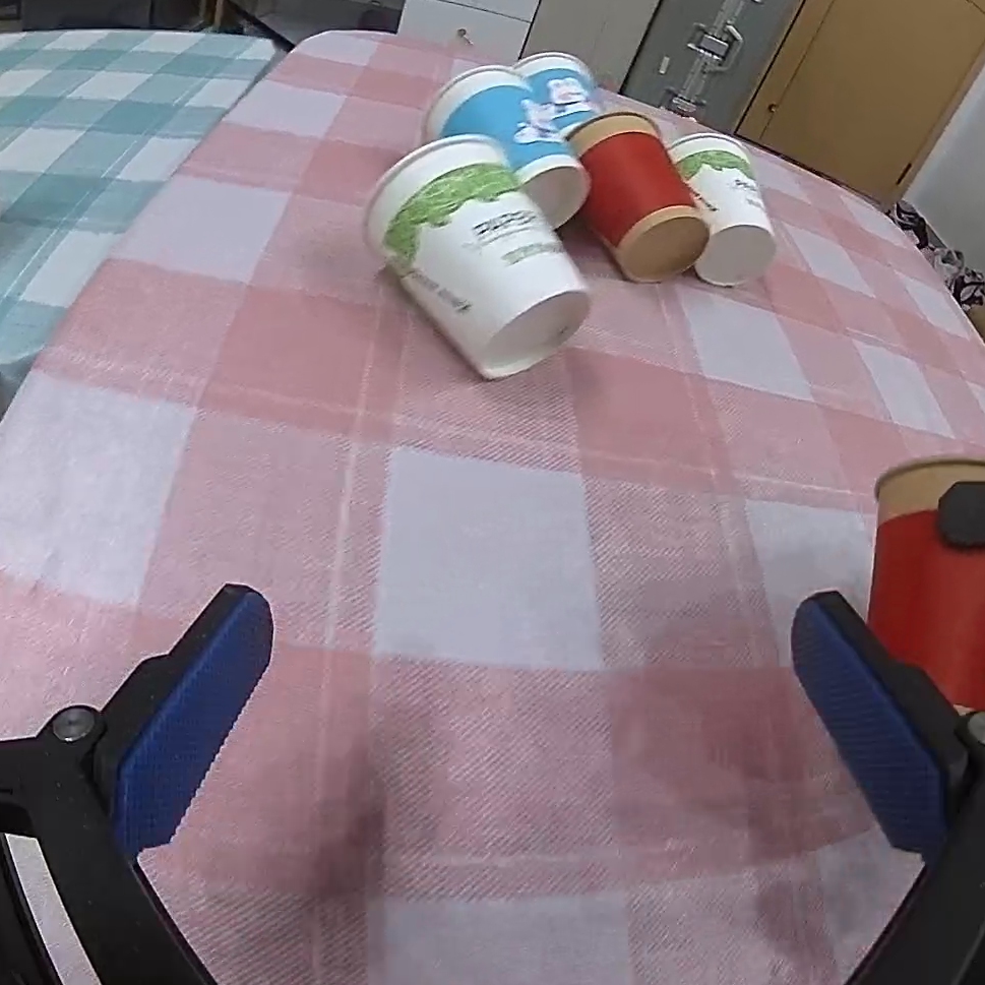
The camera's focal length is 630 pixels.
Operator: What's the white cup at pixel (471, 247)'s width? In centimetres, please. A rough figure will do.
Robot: 6
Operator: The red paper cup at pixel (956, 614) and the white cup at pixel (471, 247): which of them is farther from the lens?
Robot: white cup
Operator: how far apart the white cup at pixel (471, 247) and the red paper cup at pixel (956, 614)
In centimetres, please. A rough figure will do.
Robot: 21
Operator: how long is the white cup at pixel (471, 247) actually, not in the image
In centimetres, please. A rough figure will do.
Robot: 10
